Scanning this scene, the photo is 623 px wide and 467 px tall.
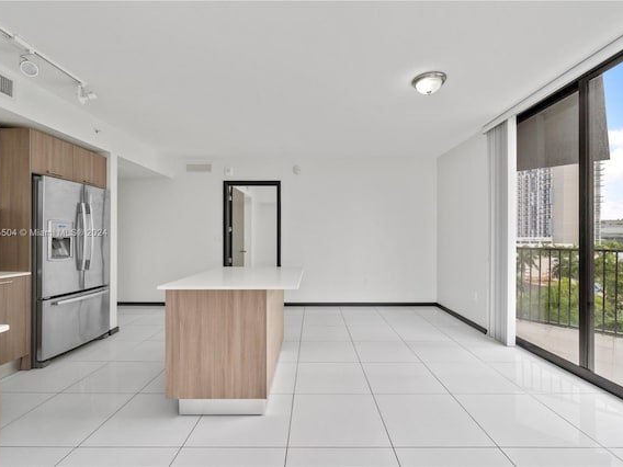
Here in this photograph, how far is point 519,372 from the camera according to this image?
10.0 ft

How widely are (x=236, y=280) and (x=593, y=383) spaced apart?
9.83 ft

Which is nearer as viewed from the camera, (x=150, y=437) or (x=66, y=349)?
(x=150, y=437)

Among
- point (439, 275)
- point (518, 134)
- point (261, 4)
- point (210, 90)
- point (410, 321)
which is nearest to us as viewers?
point (261, 4)

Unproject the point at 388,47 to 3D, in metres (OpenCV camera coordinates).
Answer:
(0.55, -1.32, 2.42)

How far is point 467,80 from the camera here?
2923 mm

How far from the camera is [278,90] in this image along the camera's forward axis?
3.16 m

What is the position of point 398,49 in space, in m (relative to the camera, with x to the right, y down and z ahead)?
(0.63, -1.32, 2.44)

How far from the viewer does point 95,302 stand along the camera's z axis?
395 centimetres

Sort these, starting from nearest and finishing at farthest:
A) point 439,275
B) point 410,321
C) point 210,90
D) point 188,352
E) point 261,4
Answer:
point 261,4 → point 188,352 → point 210,90 → point 410,321 → point 439,275

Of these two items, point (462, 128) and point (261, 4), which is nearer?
point (261, 4)

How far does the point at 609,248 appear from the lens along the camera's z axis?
2751mm

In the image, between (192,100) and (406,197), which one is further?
(406,197)

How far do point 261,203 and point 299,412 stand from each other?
24.6ft

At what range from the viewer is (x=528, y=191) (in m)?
3.67

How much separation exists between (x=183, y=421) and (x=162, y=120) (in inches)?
126

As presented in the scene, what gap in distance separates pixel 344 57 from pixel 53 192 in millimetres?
2989

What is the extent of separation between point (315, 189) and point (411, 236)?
188 centimetres

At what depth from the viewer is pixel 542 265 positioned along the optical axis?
11.6 ft

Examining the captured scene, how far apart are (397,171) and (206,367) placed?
4.67 m

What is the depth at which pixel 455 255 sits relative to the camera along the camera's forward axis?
206 inches

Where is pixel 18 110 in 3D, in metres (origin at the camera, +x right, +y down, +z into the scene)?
(-2.44, -1.03, 2.90)

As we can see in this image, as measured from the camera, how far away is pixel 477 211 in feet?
14.9
